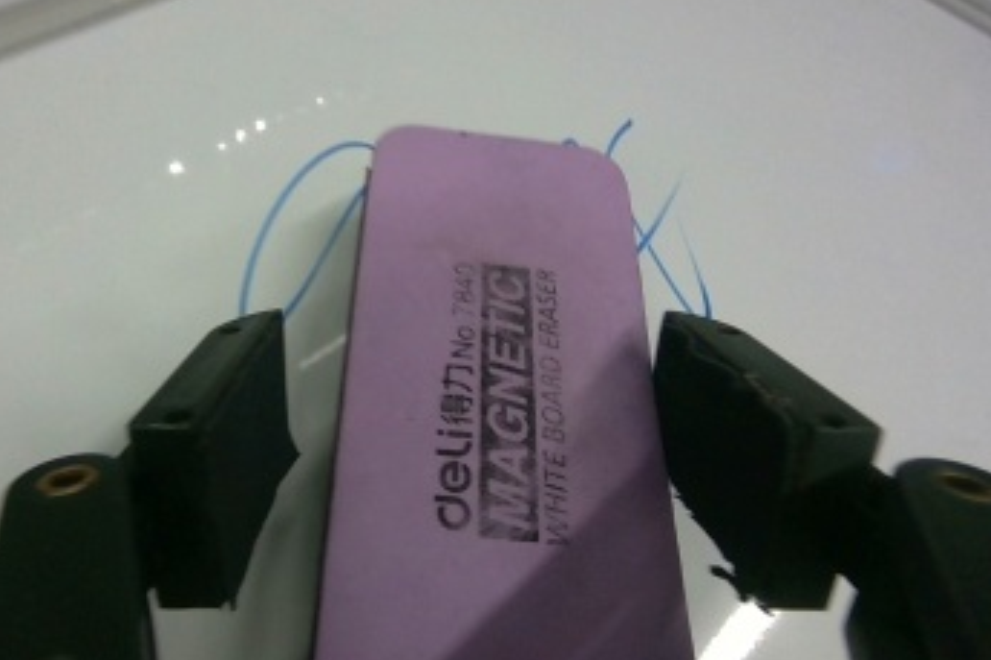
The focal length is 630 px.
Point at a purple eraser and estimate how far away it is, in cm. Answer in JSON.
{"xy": [502, 577], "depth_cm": 7.7}
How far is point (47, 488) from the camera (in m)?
0.062
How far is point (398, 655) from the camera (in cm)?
7.2
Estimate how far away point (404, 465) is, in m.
0.083
